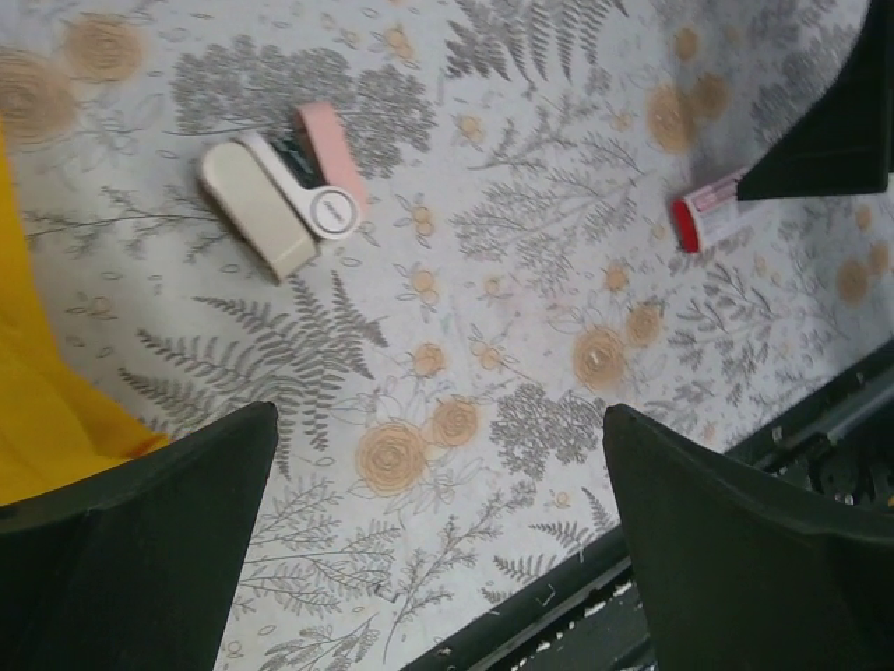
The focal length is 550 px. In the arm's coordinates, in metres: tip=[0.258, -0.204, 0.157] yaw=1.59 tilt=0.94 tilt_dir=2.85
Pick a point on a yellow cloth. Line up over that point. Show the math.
Yellow cloth: pixel (63, 432)
Going straight down, the gripper lands at: (331, 377)
Error right in the image ≈ -0.103 m
Error up in the image ≈ -0.012 m
Image right, in the arm's axes = (cos(yaw), sin(yaw)) = (cos(1.59), sin(1.59)) = (-0.019, 1.000)
Image up, in the arm's axes = (-sin(yaw), cos(yaw)) = (-1.000, -0.019)
Move = error right × image right + error up × image up = -0.103 × (-0.019, 1.000) + (-0.012) × (-1.000, -0.019) = (0.014, -0.103) m
Goal = tip + move = (0.258, -0.204) + (0.014, -0.103) = (0.272, -0.307) m
Distance to move = √(0.014² + (-0.103)²) = 0.104 m
Lined up before moving (within 0.02 m)? 0.104 ≥ 0.02, so no
